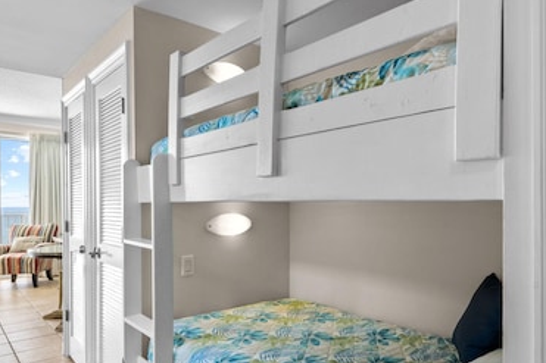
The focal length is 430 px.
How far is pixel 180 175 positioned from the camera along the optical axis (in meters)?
1.98

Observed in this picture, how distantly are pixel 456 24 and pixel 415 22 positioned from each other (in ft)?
0.37

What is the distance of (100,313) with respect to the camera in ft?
9.71

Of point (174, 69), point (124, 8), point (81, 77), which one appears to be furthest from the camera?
point (81, 77)

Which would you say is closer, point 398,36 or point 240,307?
point 398,36

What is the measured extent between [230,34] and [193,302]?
1.64m

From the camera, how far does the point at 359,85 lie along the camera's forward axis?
113 cm

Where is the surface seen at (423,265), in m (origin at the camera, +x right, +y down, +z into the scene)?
(0.85, 0.47, 2.27)

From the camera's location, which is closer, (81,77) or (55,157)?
(81,77)

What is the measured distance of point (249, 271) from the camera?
2.96 meters

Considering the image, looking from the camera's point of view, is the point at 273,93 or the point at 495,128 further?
the point at 273,93

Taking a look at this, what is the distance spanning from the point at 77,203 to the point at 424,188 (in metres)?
3.17

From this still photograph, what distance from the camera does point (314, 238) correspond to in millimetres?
2991

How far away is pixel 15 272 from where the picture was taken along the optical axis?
6664 millimetres

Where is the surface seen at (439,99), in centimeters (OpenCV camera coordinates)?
(36, -18, 88)

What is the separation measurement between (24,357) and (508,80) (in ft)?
13.7

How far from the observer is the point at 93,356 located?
3.06 m

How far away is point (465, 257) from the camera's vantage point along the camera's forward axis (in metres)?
2.06

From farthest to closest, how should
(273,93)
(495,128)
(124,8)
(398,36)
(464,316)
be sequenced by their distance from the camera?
1. (124,8)
2. (464,316)
3. (273,93)
4. (398,36)
5. (495,128)

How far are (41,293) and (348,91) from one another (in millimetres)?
6433

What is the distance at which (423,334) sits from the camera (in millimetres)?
2124

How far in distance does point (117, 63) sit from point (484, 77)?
8.12 feet

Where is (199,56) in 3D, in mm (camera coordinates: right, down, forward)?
(-286, -507, 1868)
